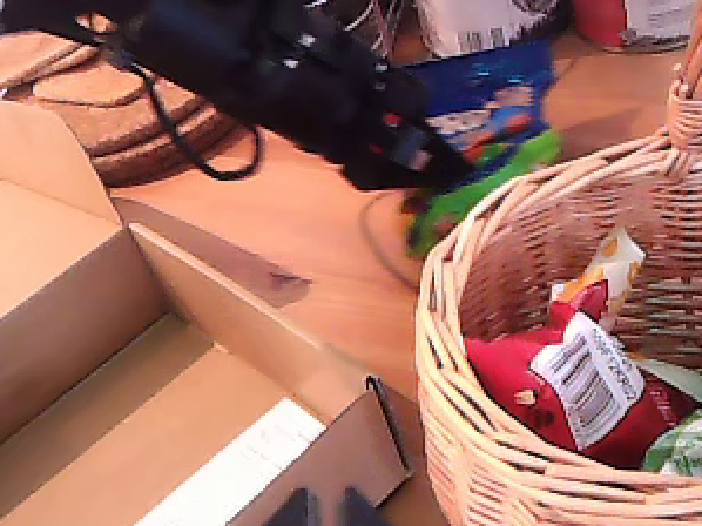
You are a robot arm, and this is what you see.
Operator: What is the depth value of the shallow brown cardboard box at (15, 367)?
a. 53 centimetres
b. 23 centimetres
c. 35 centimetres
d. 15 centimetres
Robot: a
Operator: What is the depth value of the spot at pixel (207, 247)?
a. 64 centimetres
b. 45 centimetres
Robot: a
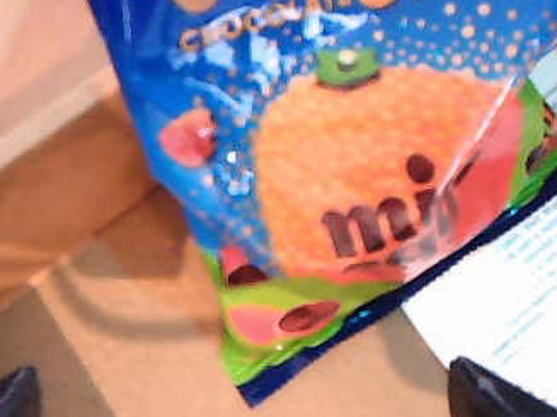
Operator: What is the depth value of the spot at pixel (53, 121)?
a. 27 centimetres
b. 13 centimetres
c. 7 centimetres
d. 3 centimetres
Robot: b
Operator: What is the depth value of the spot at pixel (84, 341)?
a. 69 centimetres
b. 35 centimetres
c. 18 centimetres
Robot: c
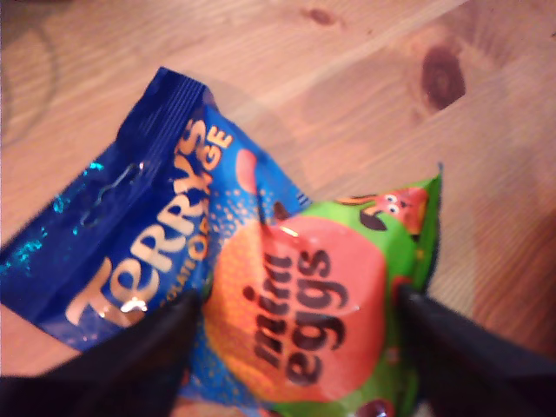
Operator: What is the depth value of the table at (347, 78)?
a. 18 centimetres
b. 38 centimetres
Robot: a
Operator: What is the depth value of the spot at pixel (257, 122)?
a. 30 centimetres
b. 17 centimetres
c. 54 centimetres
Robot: b
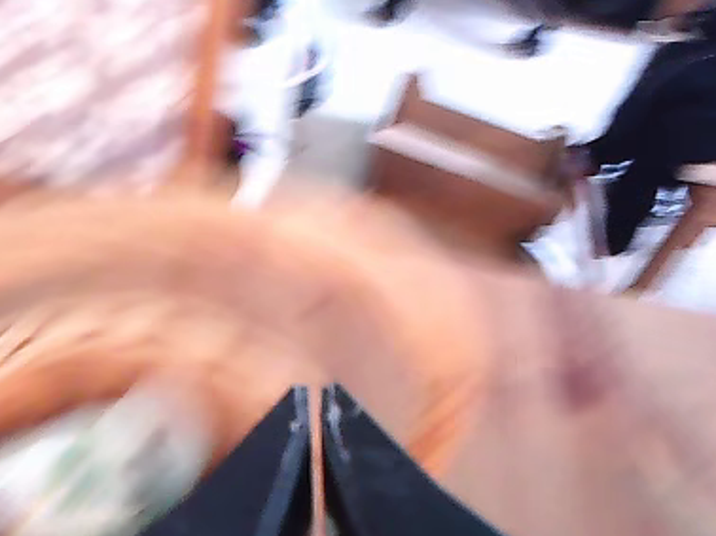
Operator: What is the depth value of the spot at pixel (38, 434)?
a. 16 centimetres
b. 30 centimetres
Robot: b
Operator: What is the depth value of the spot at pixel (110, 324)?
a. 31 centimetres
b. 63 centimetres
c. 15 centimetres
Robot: a
